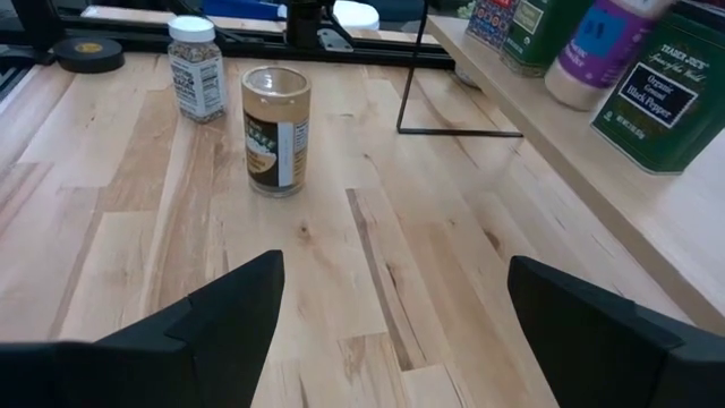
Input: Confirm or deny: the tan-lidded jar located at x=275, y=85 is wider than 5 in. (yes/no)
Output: no
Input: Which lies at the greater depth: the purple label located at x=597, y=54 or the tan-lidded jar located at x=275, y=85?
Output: the tan-lidded jar
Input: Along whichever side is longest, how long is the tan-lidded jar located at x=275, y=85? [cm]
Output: 12.1 cm
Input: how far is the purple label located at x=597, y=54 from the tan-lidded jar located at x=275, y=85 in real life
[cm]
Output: 24.7 cm
